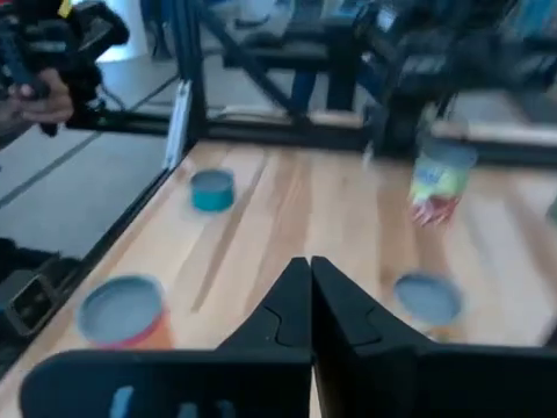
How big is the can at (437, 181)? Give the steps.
True span ~ 11.2 cm
Edge pixels: (419, 224), (454, 143)
Apparent span = sqrt((454 - 419)**2 + (224 - 143)**2) = 88 px
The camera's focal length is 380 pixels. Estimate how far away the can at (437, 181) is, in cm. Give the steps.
Depth = focal length * true span / apparent span = 380 * 11.2 / 88 = 48.4 cm
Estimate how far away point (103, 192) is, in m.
2.097
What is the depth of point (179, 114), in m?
0.637
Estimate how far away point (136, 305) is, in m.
0.292
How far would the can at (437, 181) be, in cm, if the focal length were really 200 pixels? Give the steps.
Depth = focal length * true span / apparent span = 200 * 11.2 / 88 = 25.5 cm
